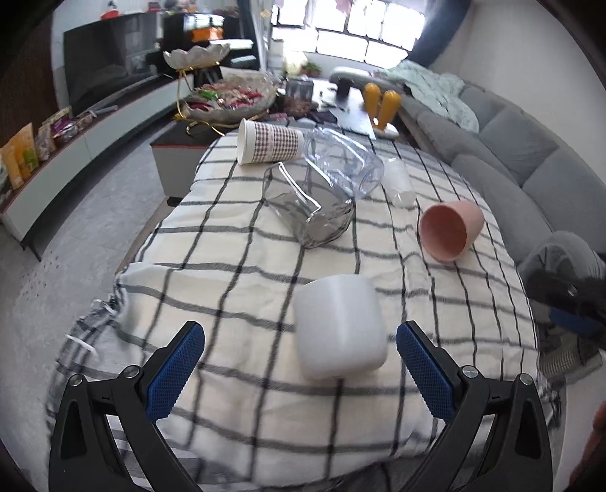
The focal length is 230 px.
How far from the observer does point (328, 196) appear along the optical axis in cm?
22.8

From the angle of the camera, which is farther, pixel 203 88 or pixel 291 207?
pixel 203 88

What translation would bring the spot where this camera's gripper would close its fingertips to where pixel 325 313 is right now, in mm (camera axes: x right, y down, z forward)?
(17, 3, 22)

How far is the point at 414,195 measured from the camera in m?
0.303

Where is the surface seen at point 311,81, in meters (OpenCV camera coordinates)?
(0.038, -0.599, 0.629)

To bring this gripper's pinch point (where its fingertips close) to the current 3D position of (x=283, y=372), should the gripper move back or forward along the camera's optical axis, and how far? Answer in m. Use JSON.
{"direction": "forward", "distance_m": 0.040}

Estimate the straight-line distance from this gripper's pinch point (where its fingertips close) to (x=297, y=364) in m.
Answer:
0.070

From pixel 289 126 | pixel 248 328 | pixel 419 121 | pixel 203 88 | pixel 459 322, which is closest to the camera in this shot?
pixel 248 328

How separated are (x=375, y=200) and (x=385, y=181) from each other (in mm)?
34

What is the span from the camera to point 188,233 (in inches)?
9.52

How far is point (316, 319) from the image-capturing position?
154 mm

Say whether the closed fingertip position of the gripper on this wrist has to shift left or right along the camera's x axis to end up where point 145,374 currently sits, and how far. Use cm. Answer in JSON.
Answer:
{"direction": "left", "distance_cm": 5.4}

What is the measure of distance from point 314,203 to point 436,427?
248mm

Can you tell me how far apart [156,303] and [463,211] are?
35.0cm

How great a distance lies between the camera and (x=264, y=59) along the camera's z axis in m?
2.337

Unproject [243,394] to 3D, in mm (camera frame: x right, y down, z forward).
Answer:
(-44, 107, 155)

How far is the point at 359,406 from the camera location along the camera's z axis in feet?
0.519

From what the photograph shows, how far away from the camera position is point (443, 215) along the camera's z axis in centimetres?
26.1

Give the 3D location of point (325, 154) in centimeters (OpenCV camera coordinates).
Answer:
(3.5, -14.1, 29.8)

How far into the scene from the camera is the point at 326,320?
0.494 ft

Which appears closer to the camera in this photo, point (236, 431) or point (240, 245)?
point (236, 431)

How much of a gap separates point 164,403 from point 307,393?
0.128m

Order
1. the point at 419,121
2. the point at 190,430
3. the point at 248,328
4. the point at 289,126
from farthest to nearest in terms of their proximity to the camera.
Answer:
the point at 419,121, the point at 289,126, the point at 248,328, the point at 190,430

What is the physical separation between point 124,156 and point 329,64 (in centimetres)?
397.5

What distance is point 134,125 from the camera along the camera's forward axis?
1.140 m

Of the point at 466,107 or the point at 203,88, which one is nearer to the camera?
the point at 203,88

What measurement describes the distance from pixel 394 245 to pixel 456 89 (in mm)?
2619
